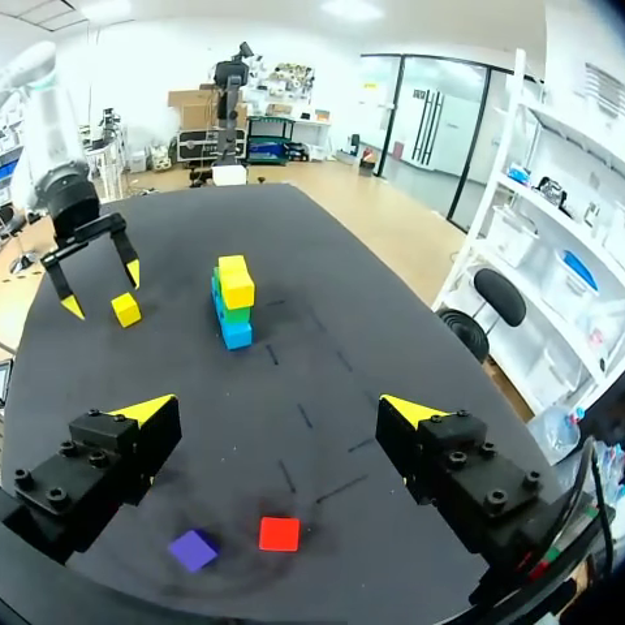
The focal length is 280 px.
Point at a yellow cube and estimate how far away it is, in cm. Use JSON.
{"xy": [237, 285], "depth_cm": 29.0}
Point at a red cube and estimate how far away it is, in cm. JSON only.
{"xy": [277, 533], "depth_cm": 16.2}
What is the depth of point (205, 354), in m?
0.32
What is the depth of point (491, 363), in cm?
129.8
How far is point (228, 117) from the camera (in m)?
2.04
